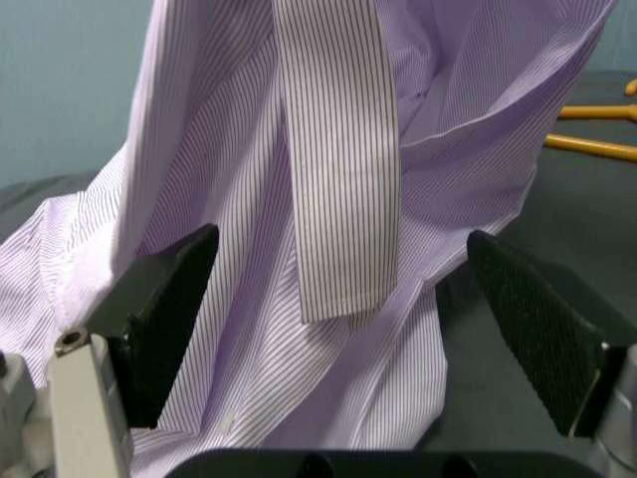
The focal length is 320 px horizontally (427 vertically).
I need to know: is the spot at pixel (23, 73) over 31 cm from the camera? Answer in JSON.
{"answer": true}

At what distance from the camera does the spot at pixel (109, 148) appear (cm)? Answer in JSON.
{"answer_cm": 65.4}

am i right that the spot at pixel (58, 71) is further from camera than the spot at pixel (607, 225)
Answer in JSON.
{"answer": true}

